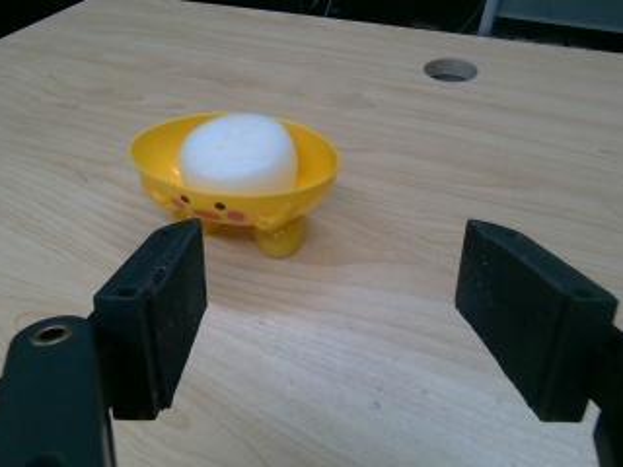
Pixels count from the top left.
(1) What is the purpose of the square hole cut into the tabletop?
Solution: The hole is round, not square; its purpose is not shown.
(2) How far is the bowl at (294,199) from where the picture was taken, in inches? No need to be exact. Just the number.
Solution: 9
(3) Depth check: is the spot at (2,113) in front of the spot at (160,431) from the camera's point of view?
Solution: nope
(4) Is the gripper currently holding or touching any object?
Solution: No, the gripper's jaws are open and nothing is held between them.
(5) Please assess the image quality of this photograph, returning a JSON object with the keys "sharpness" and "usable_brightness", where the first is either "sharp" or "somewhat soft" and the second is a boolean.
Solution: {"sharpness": "somewhat soft", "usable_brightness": true}
(6) Not the pixel distance, the real one: how far is the bowl at (294,199) from the spot at (82,69), in inches? No need to be exact. Just the number.
Solution: 15
(7) What's the depth to the spot at (228,30), in inches? No need to be exact. Just the number.
Solution: 20
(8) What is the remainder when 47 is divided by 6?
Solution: The remainder is 5.
